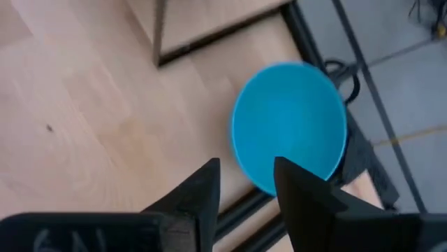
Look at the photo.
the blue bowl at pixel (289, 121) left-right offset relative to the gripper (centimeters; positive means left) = -7.5
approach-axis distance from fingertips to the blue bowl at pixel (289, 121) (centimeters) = 18.3
